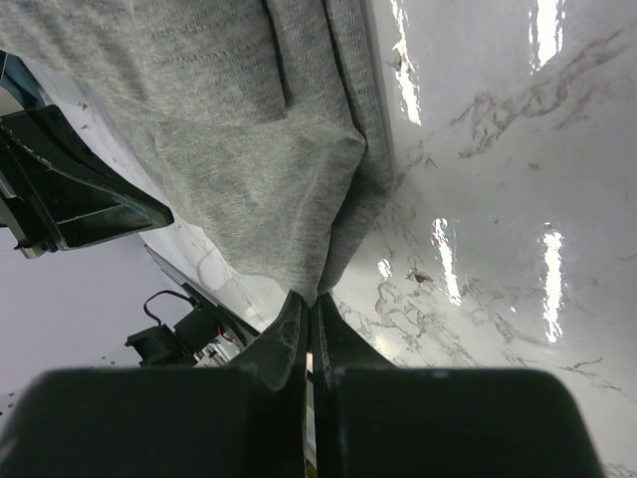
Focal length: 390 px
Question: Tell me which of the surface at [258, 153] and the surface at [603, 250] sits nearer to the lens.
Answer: the surface at [603, 250]

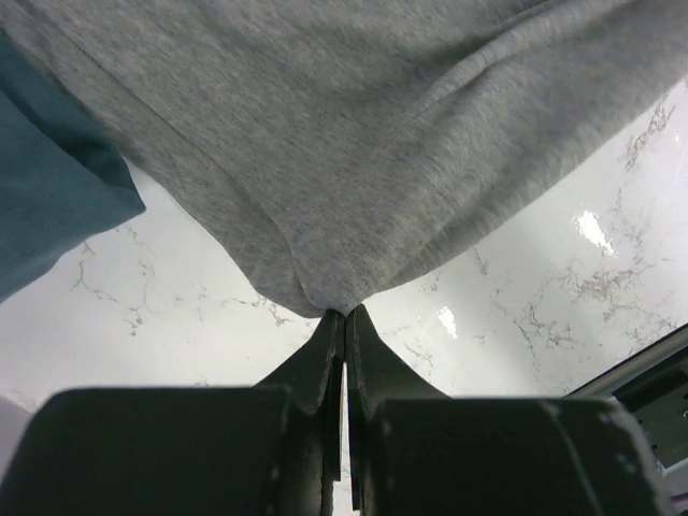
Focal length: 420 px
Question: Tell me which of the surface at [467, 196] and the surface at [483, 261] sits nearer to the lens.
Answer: the surface at [467, 196]

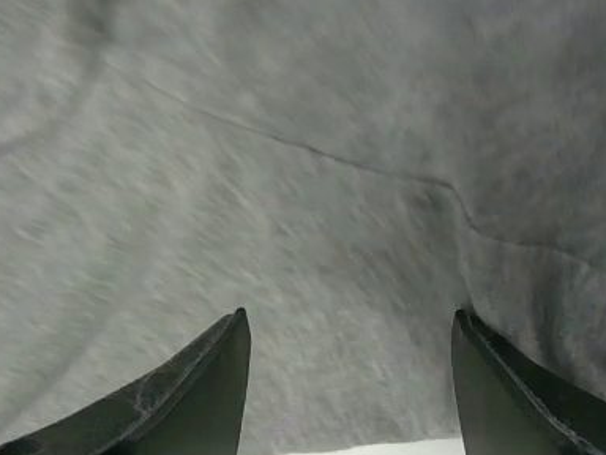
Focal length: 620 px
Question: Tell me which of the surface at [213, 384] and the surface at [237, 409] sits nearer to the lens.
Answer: the surface at [213, 384]

